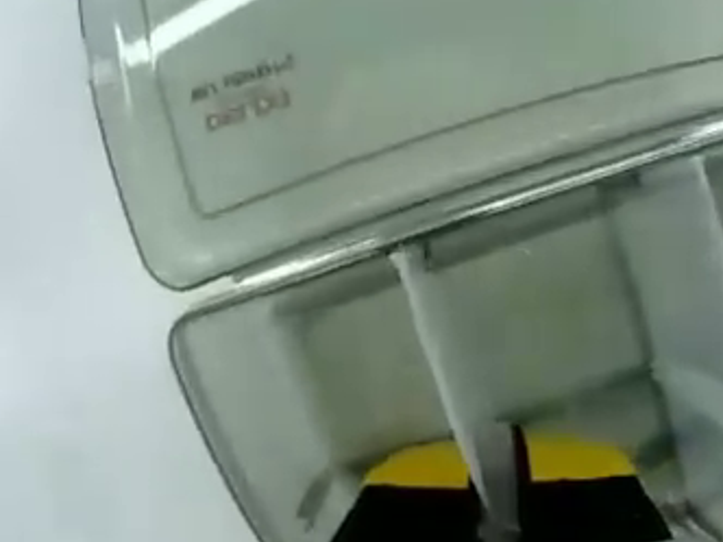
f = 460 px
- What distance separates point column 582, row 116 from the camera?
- 8.3 centimeters
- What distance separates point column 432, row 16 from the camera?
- 8.2 centimeters
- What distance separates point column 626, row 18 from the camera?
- 7.6 centimeters
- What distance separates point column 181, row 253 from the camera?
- 9.6 centimeters
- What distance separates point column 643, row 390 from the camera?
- 11.5 centimeters
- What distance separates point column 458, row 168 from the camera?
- 9.0 centimeters
